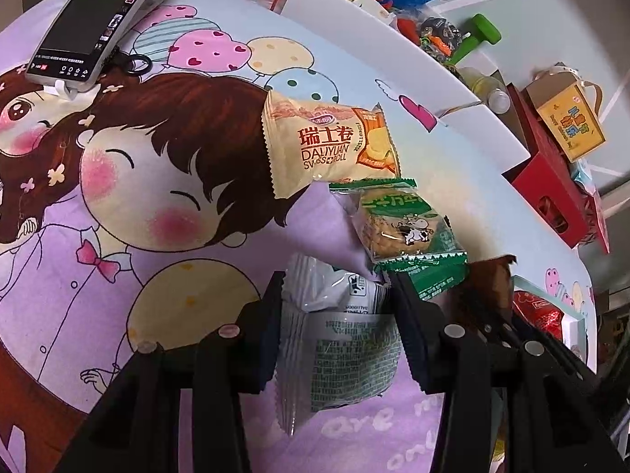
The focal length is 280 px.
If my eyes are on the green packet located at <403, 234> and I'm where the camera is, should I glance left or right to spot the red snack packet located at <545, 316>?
right
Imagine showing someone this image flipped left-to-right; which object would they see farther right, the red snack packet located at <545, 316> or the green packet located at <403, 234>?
the green packet
